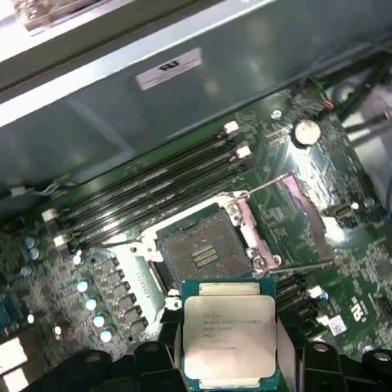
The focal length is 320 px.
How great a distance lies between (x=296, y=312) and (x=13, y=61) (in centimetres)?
23.5

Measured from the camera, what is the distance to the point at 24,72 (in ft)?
0.349

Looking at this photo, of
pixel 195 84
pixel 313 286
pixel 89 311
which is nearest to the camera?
pixel 195 84

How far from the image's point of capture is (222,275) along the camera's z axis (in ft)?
0.807

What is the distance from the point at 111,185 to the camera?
0.830 feet

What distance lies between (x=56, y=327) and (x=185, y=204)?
0.445 feet

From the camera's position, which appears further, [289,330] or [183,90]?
[183,90]

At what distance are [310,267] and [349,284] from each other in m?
0.035

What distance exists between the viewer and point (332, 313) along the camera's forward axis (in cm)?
24.6

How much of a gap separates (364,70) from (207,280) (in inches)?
9.26

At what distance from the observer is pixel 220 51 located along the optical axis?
0.151 m

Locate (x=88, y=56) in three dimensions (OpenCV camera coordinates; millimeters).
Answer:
(-35, -45, 106)

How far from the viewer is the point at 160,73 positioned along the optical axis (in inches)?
5.78

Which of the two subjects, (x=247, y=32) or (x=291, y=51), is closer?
(x=247, y=32)

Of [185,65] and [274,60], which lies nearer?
[185,65]

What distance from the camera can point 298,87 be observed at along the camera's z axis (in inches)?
9.49

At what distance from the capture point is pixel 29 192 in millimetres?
224

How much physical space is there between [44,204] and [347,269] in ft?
0.798

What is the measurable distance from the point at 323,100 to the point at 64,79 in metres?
0.212

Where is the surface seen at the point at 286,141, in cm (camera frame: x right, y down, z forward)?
(7.2, -4.3, 25.4)

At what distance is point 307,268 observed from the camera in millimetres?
247

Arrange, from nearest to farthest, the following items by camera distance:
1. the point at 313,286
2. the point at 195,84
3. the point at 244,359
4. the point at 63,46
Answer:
the point at 63,46 < the point at 244,359 < the point at 195,84 < the point at 313,286

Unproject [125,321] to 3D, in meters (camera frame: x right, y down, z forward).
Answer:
(-0.054, 0.096, 0.249)
